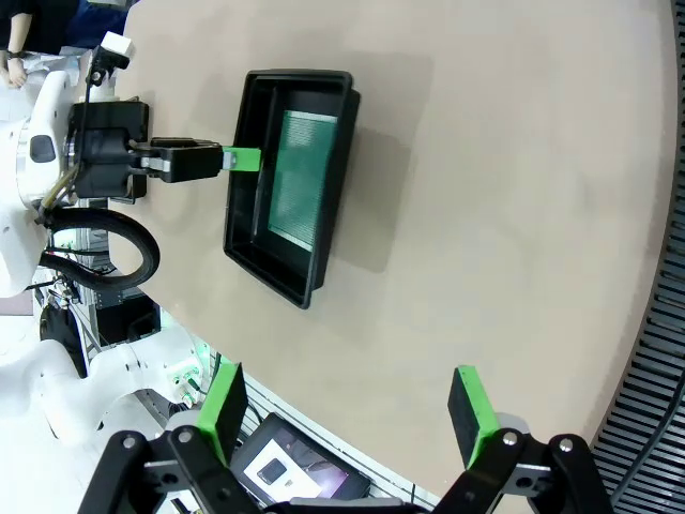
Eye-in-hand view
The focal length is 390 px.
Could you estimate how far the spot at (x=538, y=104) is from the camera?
I'd say 0.231 meters.
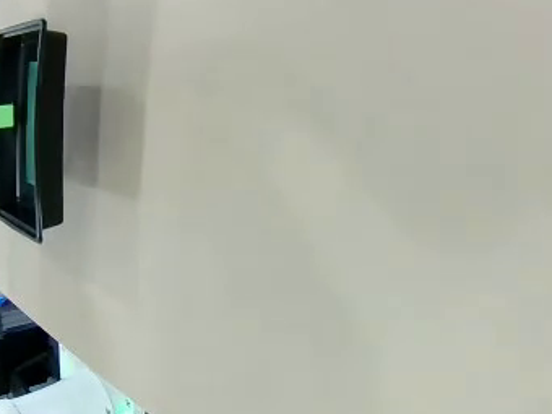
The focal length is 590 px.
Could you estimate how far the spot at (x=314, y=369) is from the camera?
I'd say 0.378 meters.
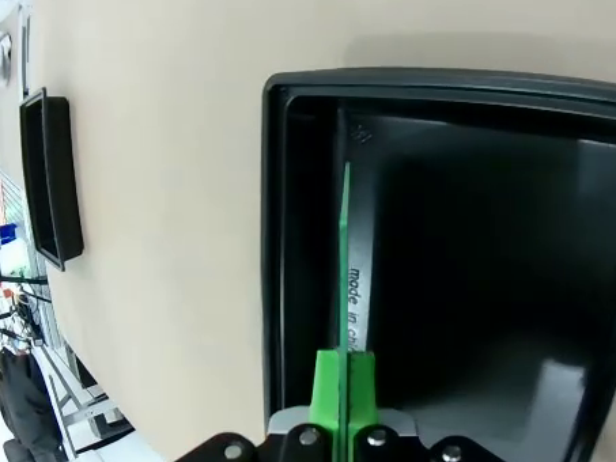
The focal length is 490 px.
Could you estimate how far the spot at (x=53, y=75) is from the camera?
I'd say 0.485 meters.
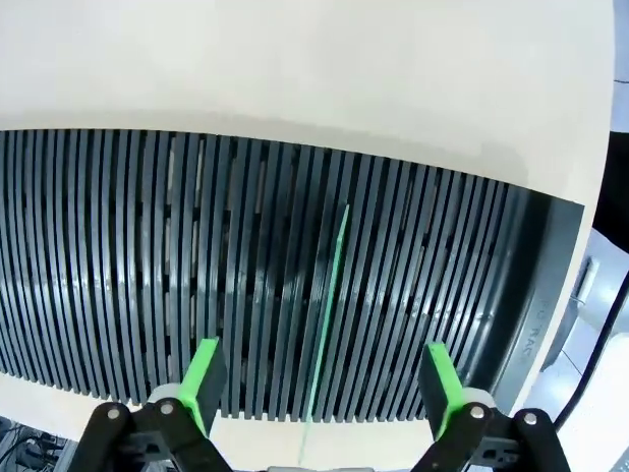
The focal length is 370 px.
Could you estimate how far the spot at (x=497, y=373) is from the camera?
I'd say 0.215 meters.
